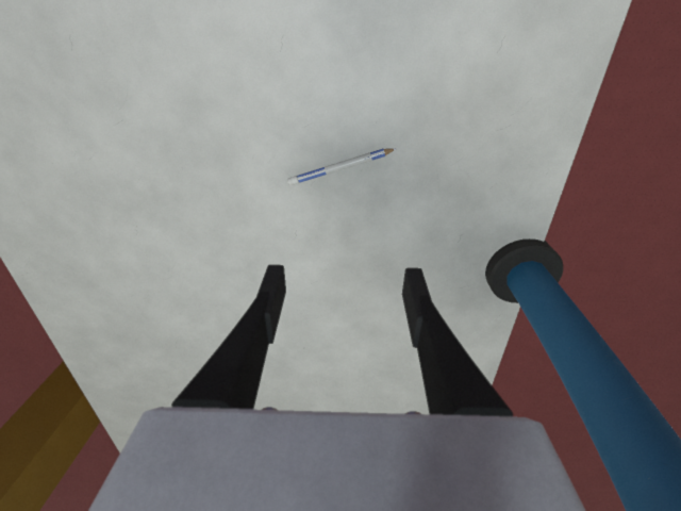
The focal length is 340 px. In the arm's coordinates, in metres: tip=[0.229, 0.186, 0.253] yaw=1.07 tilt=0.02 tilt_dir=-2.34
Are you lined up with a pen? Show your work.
Pen: pixel (339, 166)
Where the gripper would land: (351, 143)
Gap right in the image ~ -0.013 m
Gap up in the image ~ -0.024 m
Image right, in the arm's axes = (cos(yaw), sin(yaw)) = (cos(1.07), sin(1.07)) = (0.480, 0.877)
Image up, in the arm's axes = (-sin(yaw), cos(yaw)) = (-0.877, 0.480)
Move = gap right * image right + gap up * image up = -0.013 * (0.480, 0.877) + (-0.024) * (-0.877, 0.480) = (0.015, -0.023) m
Goal = tip + move = (0.229, 0.186) + (0.015, -0.023) = (0.244, 0.163) m
Distance to move = sqrt(0.015**2 + (-0.023)**2) = 0.027 m
Lined up (within 0.02 m)? 0.027 >= 0.02, so no
